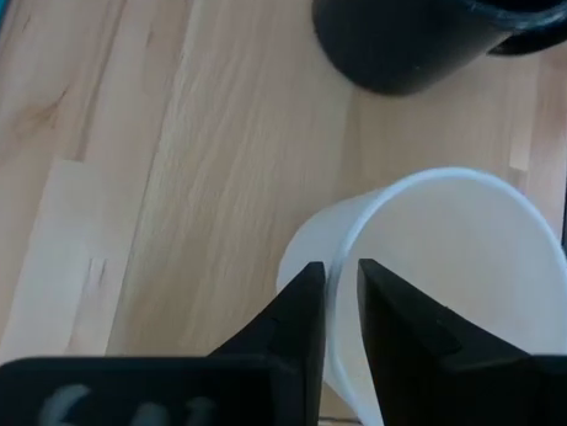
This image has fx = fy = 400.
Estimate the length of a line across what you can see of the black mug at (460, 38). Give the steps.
Physical span ~ 12.5 cm
Edges: (319, 38), (566, 38)
Span in pixels = 566 - 319 = 247 px
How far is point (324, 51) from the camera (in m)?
0.208
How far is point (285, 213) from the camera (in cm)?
19.3
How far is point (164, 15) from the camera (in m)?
0.333
